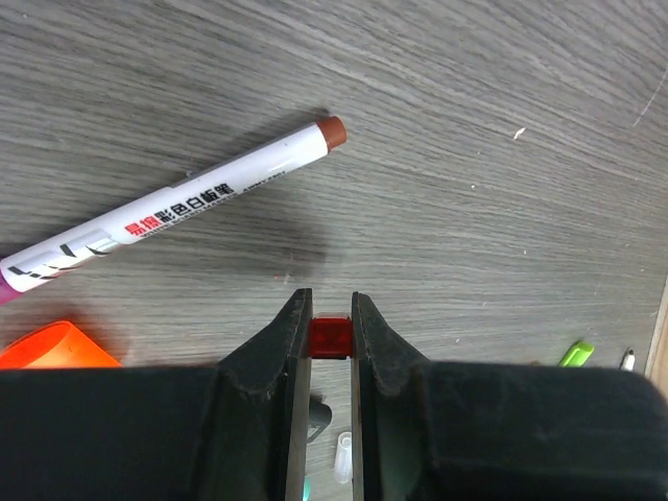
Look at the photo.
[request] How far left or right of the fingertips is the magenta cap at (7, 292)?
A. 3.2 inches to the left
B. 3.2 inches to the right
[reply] A
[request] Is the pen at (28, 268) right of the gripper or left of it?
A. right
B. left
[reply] B
